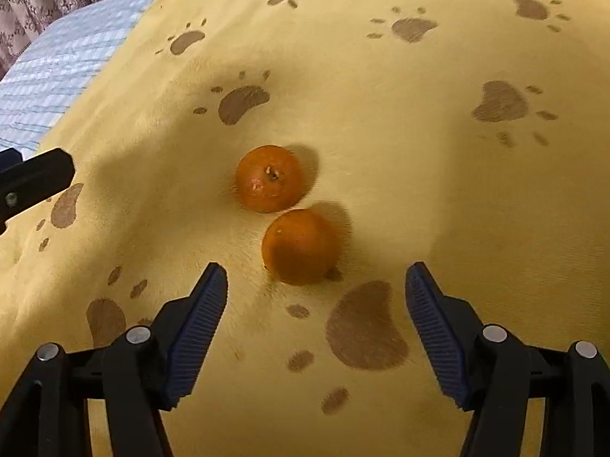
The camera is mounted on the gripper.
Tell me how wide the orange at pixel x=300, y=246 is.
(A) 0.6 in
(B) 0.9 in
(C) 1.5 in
C
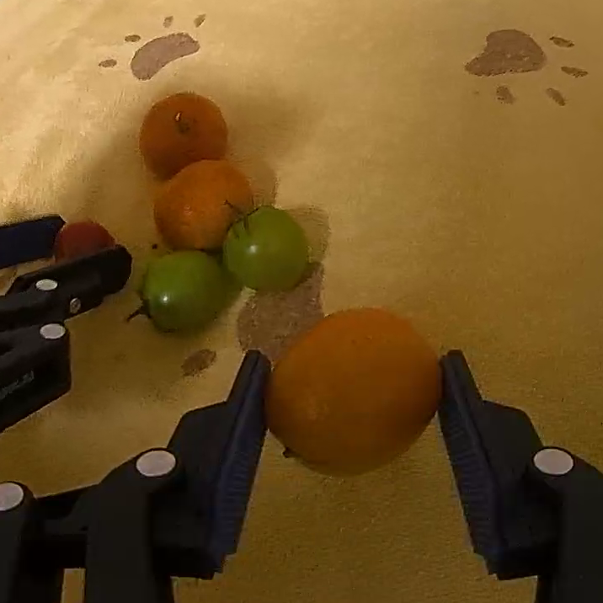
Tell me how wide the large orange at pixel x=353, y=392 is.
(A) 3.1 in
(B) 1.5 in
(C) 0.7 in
B
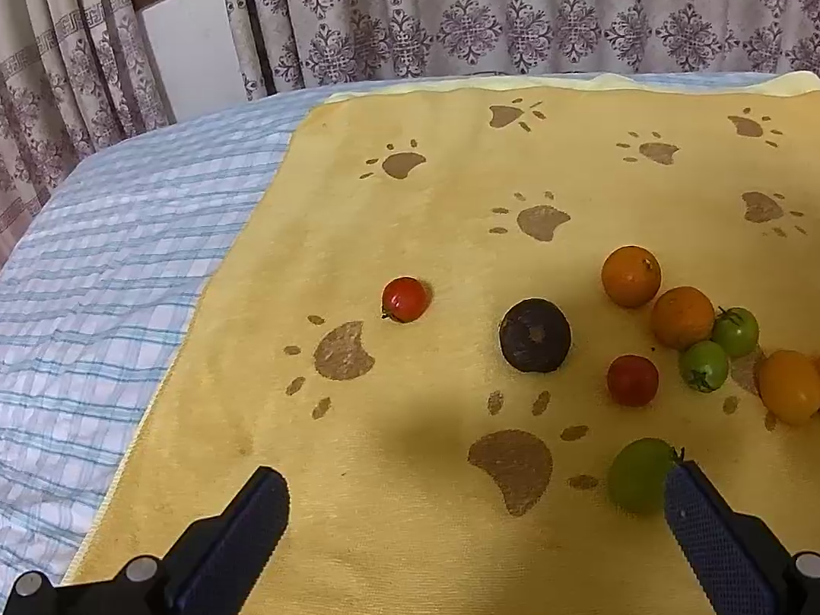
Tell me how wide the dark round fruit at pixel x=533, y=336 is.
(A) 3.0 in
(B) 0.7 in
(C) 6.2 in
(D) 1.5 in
D
